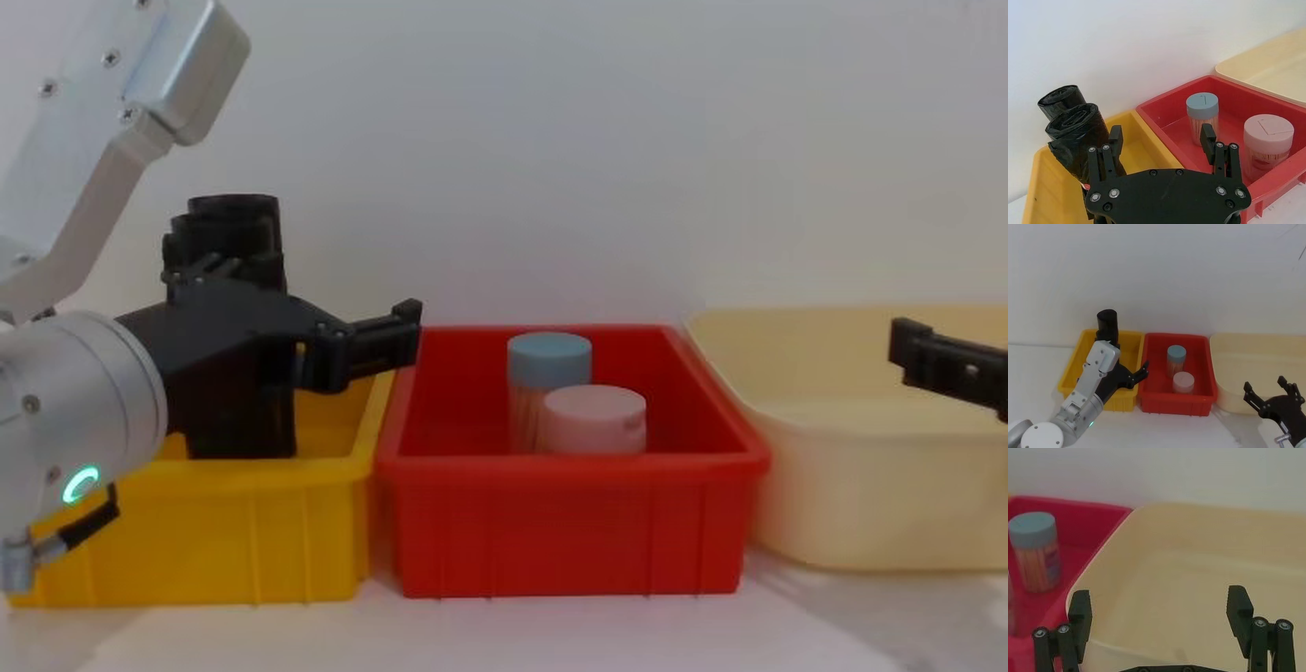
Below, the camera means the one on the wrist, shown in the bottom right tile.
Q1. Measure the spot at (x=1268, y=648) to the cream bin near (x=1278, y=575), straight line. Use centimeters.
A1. Best guess: 27.3 cm.

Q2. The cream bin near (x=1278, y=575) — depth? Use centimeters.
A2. It's roughly 40.2 cm from the lens.

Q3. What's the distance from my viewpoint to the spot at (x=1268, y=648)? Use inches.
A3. It's 5.8 in away.

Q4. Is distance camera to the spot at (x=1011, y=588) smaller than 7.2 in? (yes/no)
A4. no

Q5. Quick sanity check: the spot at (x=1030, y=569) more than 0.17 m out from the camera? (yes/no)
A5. yes

